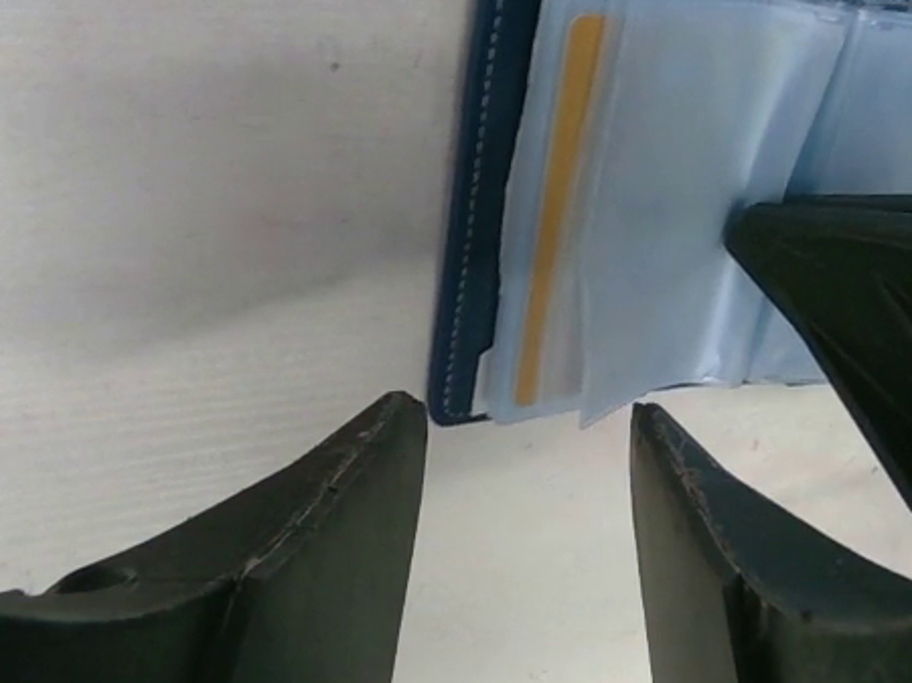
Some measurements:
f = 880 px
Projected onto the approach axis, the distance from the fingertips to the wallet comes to 7.3 cm.
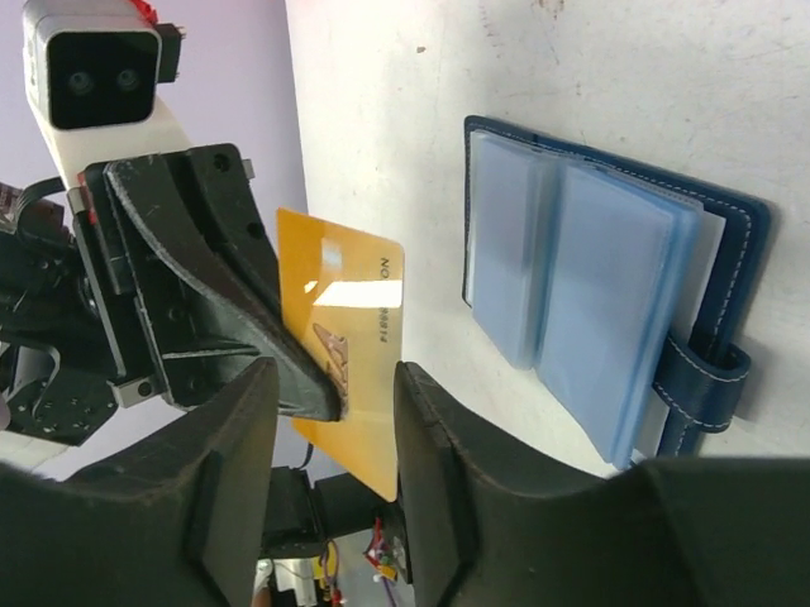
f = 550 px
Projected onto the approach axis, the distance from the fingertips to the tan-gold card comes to 2.8 cm.
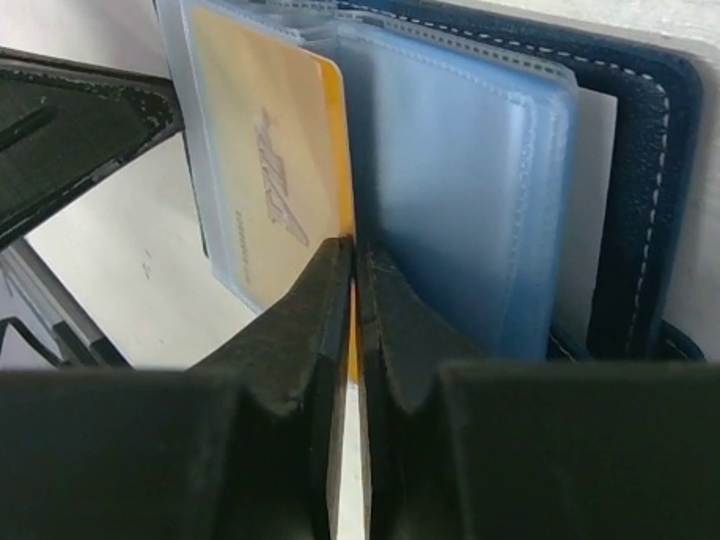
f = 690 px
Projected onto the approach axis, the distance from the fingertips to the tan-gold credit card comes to 2.6 cm.
